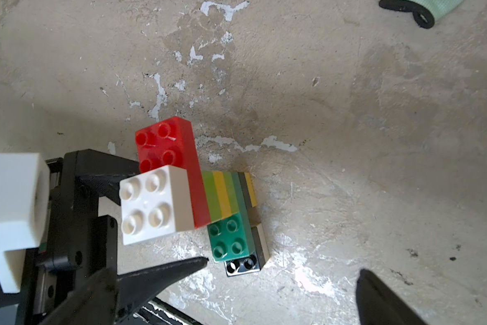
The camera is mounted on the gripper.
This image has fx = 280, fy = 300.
the white block near (154, 193) offset from the fingertips along pointing direction - 5.2 centimeters
